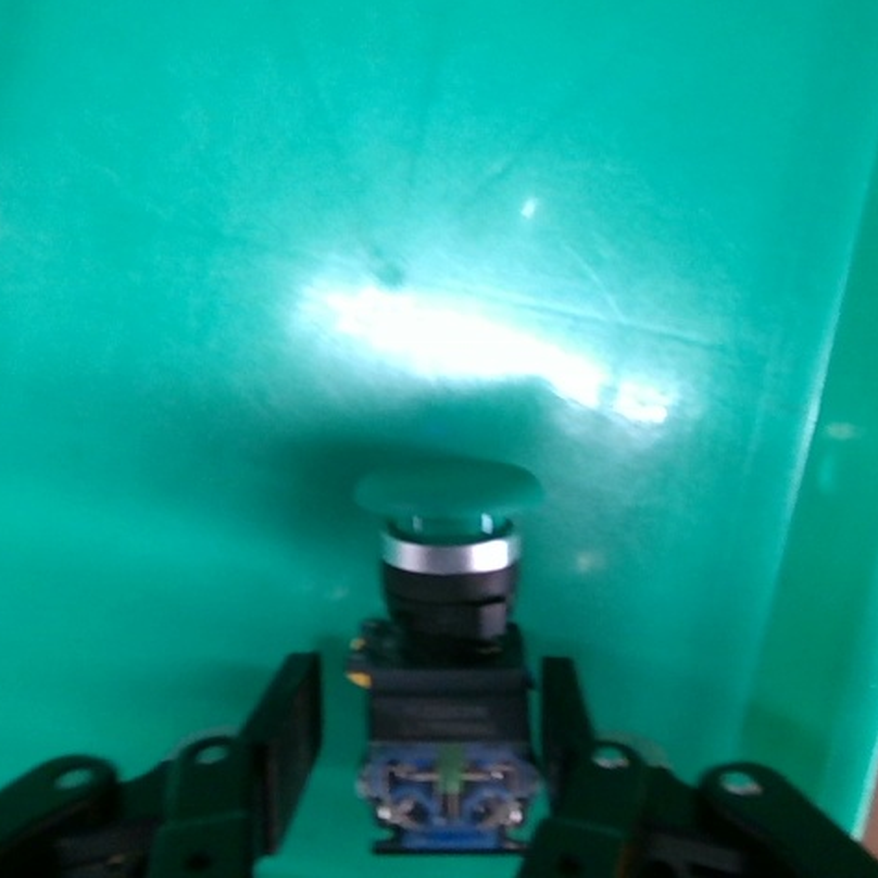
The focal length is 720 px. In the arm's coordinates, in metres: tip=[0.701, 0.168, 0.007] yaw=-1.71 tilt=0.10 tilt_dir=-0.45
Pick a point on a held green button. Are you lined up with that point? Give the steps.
Held green button: pixel (449, 599)
Going straight down, the gripper lands at: (433, 697)
Offset right in the image ≈ 0.003 m
Offset up in the image ≈ 0.027 m
Image right, in the arm's axes = (cos(yaw), sin(yaw)) = (cos(-1.71), sin(-1.71)) = (-0.139, -0.990)
Image up, in the arm's axes = (-sin(yaw), cos(yaw)) = (0.990, -0.139)
Move = offset right × image right + offset up × image up = 0.003 × (-0.139, -0.990) + 0.027 × (0.990, -0.139) = (0.026, -0.007) m
New position = tip + move = (0.701, 0.168) + (0.026, -0.007) = (0.727, 0.161) m
Distance to move = √(0.026² + (-0.007)²) = 0.027 m
Lined up (within 0.02 m)? 0.027 ≥ 0.02, so no
